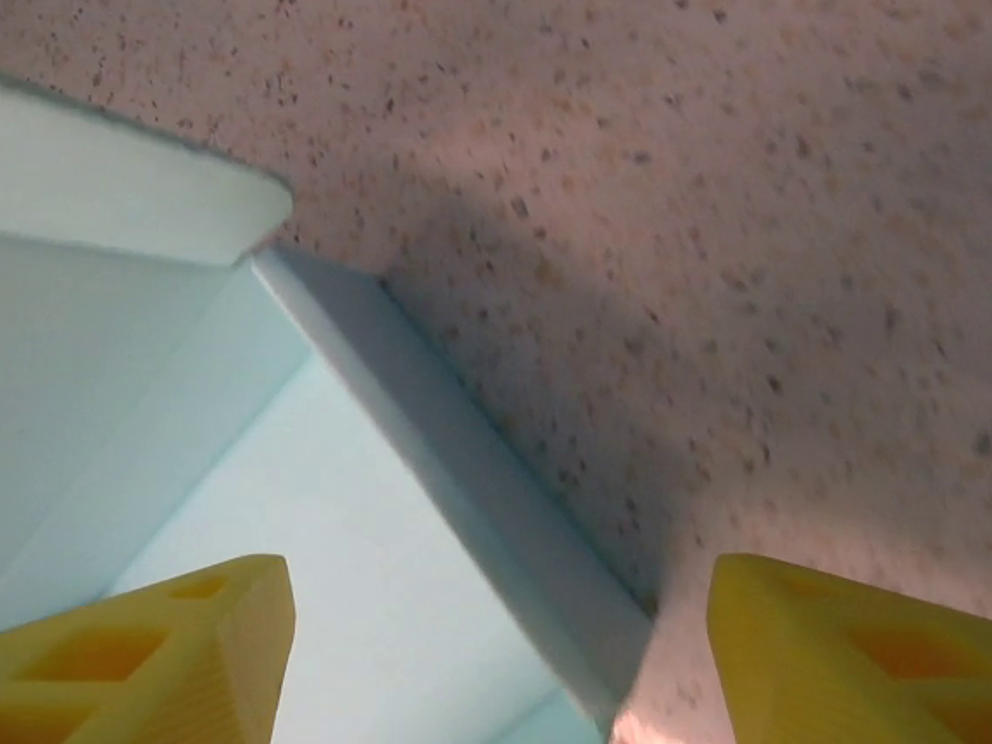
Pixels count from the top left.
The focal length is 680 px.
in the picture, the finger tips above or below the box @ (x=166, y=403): Below.
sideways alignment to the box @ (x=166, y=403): Left by 7.3 centimetres.
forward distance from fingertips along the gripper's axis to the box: 5.8 centimetres.
